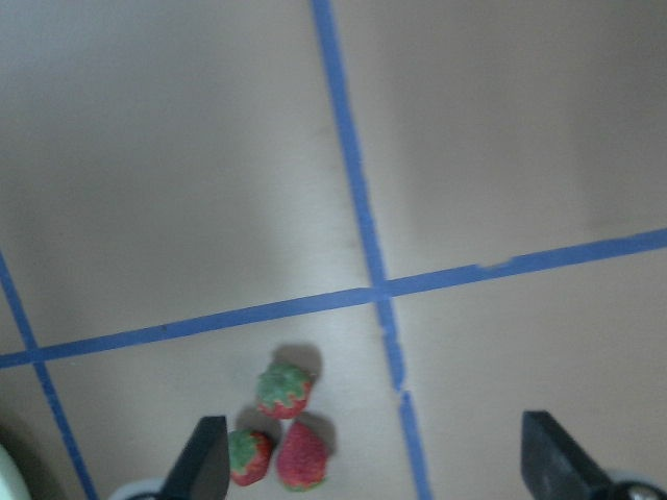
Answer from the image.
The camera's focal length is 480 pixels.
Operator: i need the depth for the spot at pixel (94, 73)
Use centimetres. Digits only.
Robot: 27
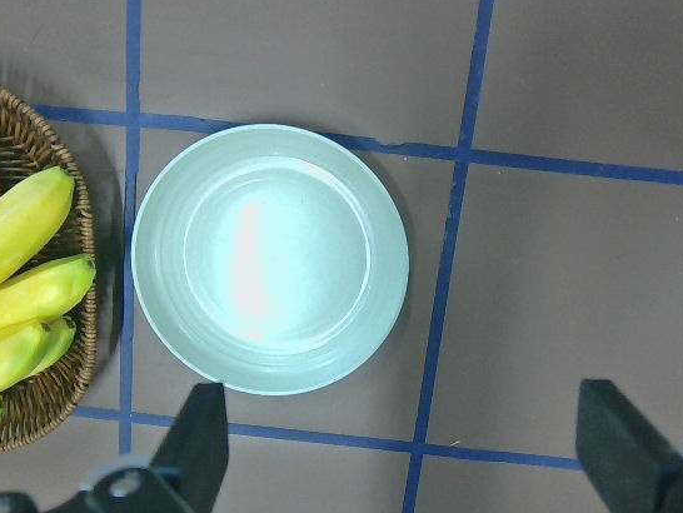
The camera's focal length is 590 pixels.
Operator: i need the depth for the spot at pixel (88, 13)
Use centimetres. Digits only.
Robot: 41
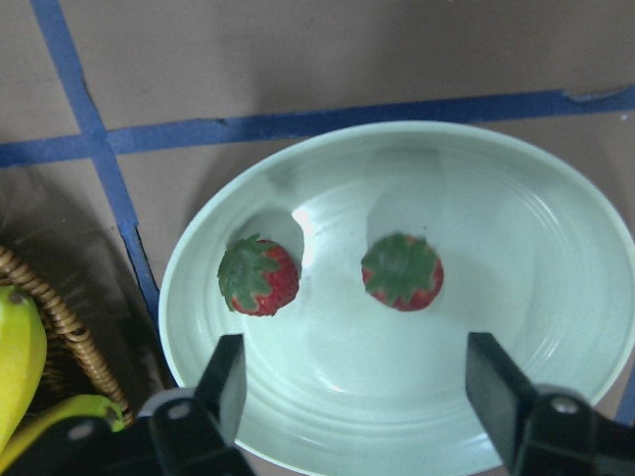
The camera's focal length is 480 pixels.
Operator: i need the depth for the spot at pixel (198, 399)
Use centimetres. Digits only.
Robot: 11
